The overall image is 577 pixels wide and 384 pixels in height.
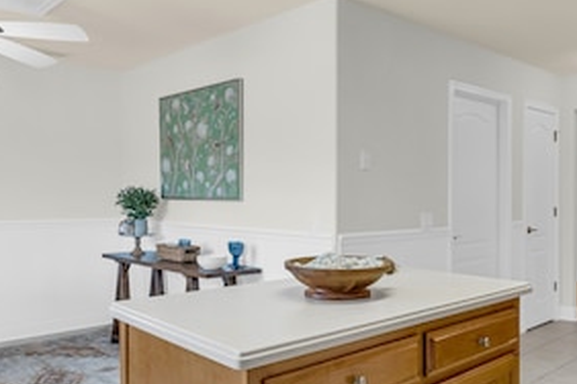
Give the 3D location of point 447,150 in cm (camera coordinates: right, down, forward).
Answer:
(118, -31, 387)

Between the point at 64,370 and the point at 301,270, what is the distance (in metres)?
3.04

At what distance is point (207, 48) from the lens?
14.2ft

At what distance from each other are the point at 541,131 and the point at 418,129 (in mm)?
1933

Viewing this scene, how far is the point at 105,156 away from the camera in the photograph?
5479mm

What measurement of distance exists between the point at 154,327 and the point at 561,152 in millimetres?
4846

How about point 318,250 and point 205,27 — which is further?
point 205,27

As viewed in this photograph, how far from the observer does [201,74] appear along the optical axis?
4.39 meters

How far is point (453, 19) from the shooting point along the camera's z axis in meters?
3.56

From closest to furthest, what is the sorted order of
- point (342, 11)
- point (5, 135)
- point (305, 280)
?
point (305, 280)
point (342, 11)
point (5, 135)

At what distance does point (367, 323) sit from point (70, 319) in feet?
14.6

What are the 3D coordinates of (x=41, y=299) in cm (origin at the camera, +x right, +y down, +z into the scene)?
(-213, 95, 505)

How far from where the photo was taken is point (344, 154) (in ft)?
10.6

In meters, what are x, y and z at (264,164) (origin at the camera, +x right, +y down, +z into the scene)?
(-0.14, -0.19, 3.76)

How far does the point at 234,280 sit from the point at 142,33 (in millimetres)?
1981

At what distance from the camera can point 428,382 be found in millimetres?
1527

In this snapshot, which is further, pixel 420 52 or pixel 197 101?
pixel 197 101

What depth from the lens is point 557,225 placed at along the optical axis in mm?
5058

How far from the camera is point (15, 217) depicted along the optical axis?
16.3 ft

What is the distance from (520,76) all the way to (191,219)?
3.12 metres

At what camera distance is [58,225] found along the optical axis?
5.17 metres

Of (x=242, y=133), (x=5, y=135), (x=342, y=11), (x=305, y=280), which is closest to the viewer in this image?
(x=305, y=280)
